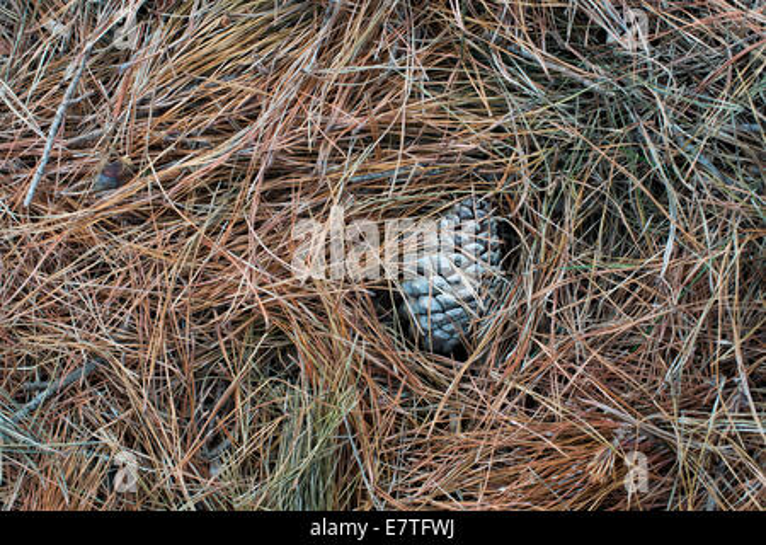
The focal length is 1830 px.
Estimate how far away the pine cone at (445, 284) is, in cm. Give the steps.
Edges: (493, 211), (415, 334)
Physical size ≈ 8.4 cm
Size in the image = √((493 − 415)² + (334 − 211)²) = 146 px
Depth = focal length × physical size / size in the image = 1830 × 8.4 / 146 = 105.3 cm
